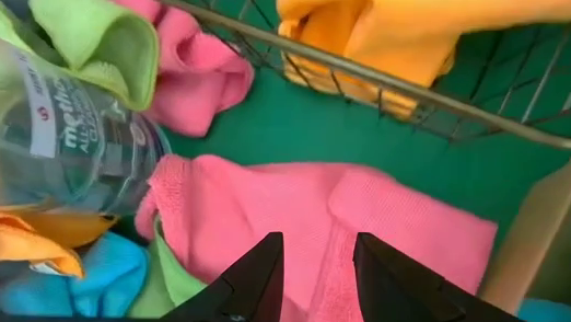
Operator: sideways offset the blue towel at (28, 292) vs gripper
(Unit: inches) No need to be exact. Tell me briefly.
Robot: Maybe 7 in to the left.
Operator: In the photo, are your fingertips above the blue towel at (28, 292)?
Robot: Yes.
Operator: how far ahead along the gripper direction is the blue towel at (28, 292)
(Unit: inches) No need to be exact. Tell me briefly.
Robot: Close to 4 in.
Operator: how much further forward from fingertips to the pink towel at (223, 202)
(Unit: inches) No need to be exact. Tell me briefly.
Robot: Looks like 5 in.
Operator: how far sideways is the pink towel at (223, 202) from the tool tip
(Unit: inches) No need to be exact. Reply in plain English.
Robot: Roughly 2 in to the left for the pink towel at (223, 202).
